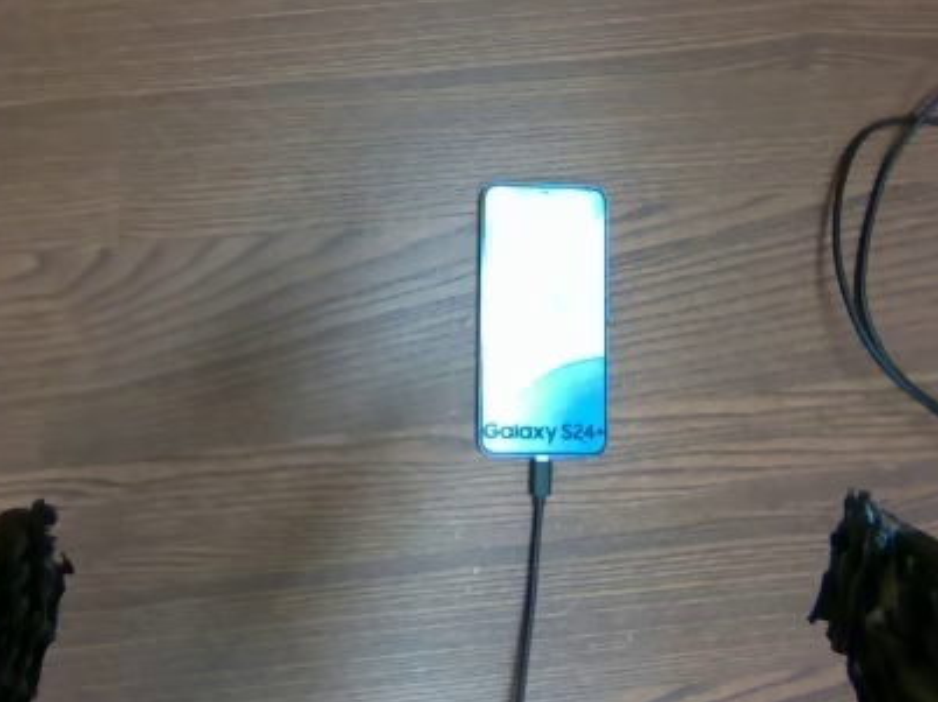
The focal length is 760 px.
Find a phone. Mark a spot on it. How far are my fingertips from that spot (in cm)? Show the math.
Where the fingertips would meet: at (411, 554), depth ≈ 9.5 cm
Phone: at (544, 222), depth ≈ 44.9 cm
Ahead = object depth - fingertip depth = 44.9 - 9.5 = 35.4 cm
Right of the fingertips ≈ 7.5 cm
Down from the fingertips ≈ -7.1 cm
Distance = √(ahead² + right² + down²) = √(35.4² + 7.5² + (-7.1)²) = 36.9 cm
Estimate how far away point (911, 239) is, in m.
0.475
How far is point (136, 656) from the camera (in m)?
0.417
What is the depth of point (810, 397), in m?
0.460
